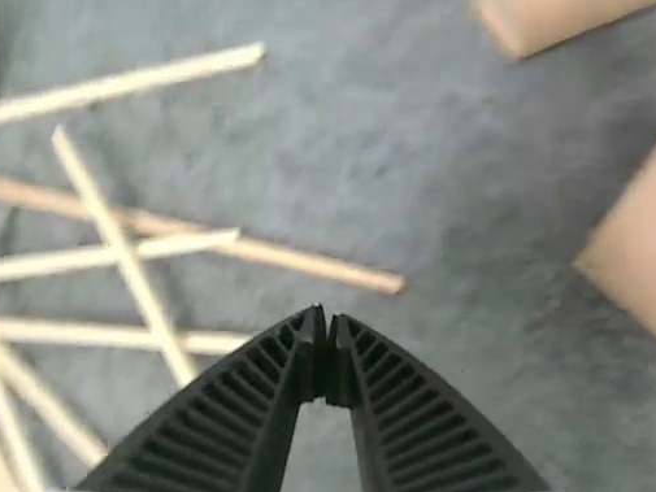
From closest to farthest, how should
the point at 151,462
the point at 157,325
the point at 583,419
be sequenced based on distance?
the point at 151,462 → the point at 583,419 → the point at 157,325

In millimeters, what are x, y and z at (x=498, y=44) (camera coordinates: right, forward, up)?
(68, 227, 80)

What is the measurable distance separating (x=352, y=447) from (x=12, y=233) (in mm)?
158

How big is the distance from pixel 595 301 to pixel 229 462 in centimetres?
15.9

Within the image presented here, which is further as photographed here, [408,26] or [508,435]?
[408,26]

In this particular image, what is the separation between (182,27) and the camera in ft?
0.820

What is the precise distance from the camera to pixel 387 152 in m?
0.226

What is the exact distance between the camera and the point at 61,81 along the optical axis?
0.254 metres

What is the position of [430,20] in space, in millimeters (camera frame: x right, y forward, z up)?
(42, 233, 92)

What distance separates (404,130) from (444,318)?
74mm

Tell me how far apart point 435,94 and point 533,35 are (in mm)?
43

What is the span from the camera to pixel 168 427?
0.307 ft

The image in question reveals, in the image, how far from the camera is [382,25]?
23.6cm

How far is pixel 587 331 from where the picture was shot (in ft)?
0.664

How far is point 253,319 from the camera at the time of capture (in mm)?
222

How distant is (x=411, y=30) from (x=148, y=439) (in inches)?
7.64

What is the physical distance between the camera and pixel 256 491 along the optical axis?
0.089 metres

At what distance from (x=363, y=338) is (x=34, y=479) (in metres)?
0.169

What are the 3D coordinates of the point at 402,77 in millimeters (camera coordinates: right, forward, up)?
(29, 230, 67)

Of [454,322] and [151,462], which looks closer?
[151,462]

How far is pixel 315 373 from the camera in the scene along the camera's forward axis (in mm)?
120

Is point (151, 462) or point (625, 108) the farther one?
point (625, 108)

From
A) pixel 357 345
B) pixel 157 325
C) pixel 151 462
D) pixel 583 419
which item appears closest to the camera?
pixel 151 462
